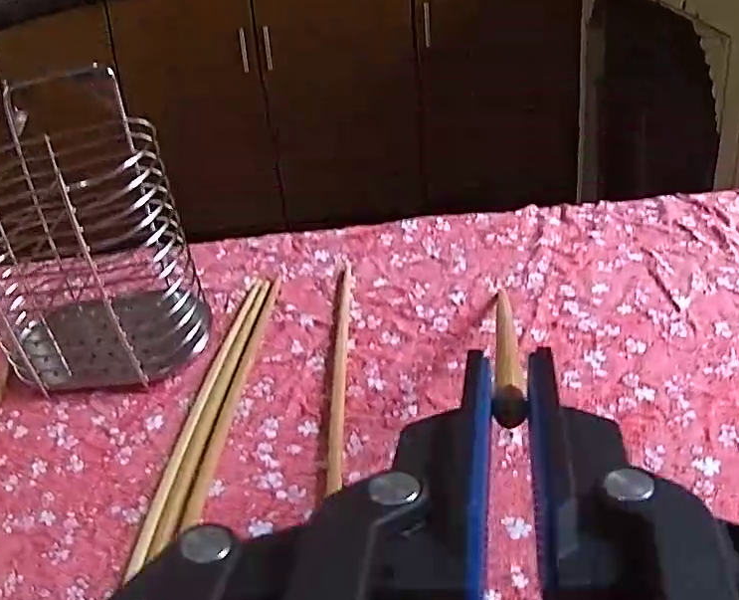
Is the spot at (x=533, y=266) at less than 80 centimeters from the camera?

yes

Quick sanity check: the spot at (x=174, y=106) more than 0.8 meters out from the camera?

yes

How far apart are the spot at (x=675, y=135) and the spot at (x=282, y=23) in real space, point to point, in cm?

about 89.7 centimeters

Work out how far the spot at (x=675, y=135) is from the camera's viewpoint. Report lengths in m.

about 0.992 meters

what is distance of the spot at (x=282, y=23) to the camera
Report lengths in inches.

about 51.1 inches

